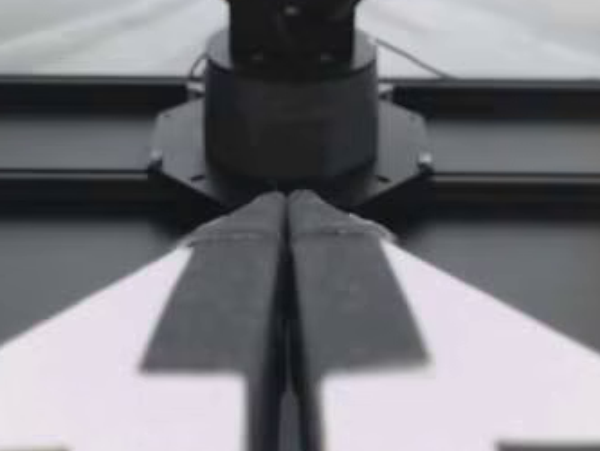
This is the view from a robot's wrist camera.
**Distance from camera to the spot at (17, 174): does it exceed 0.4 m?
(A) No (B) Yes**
B

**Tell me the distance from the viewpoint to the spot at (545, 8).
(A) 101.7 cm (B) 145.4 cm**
A

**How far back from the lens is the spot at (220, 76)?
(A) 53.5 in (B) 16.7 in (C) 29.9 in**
C

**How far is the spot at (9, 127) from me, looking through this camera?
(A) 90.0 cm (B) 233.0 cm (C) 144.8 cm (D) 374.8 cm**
A

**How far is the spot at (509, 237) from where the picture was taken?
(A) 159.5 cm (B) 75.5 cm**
B

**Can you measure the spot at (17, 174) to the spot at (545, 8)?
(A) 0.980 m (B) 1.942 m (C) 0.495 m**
C

